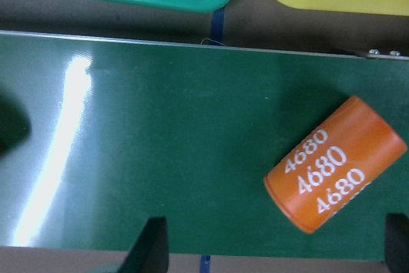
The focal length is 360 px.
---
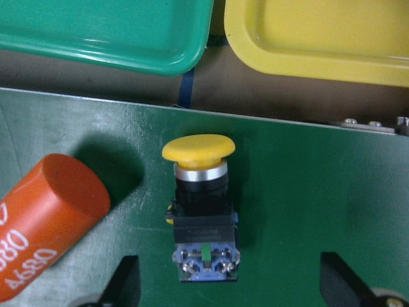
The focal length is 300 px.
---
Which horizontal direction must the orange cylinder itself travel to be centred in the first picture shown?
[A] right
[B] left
[B] left
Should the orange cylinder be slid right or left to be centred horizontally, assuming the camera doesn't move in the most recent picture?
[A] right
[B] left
[A] right
